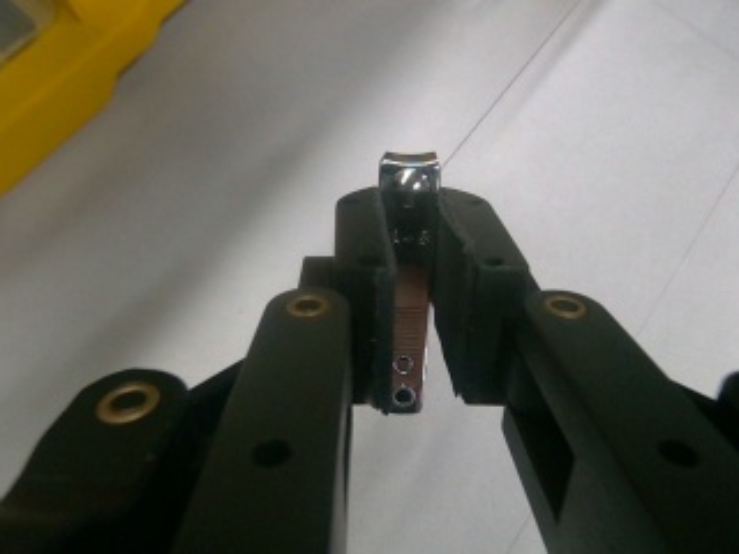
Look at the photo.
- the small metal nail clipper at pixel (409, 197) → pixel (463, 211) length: 0.4 inches
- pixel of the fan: no fan in this image
